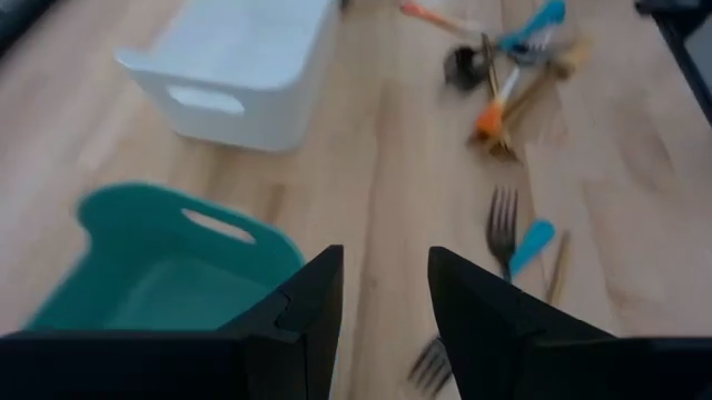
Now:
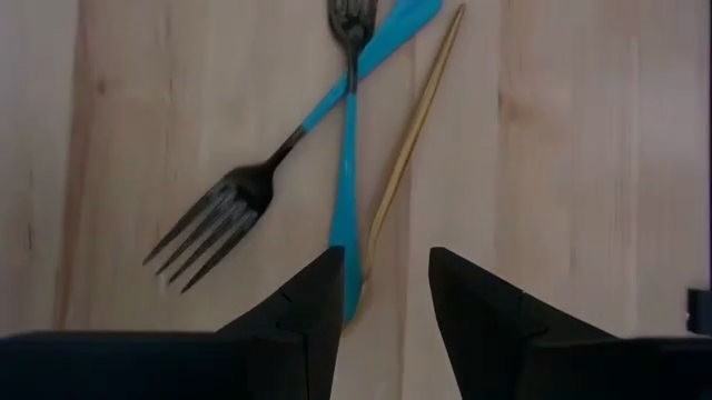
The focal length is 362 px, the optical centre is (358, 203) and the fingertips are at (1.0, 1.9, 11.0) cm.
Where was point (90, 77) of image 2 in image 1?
[367, 277]
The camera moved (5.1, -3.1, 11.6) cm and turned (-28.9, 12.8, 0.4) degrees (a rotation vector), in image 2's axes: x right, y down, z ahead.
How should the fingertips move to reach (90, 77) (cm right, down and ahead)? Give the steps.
In image 1: (367, 277)
Lens distortion: small
Corrected for the turn = (367, 277) rotated by (28.9, -12.8, -0.4) degrees = (282, 89)
Disparity in x = 282 - 90 = 192 px
Pixels from centre = 282 - 358 = -76 px
Depth = (focal length × move right - pixels from centre × move ahead) / disparity = (362 × 5.1 - (-76) × 11.6) / 192 = (1846.2 - (-881.6)) / 192 = 2727.8 / 192 = 14.2 cm
Right of the camera ≈ -10.7 cm
Down from the camera ≈ -5.1 cm
Offset = (right, down, depth) - fingertips = (-10.7, -5.1, 14.2) - (1.0, 1.9, 11.0) = (-11.7, -7.0, 3.2) cm
Between the fingers? no
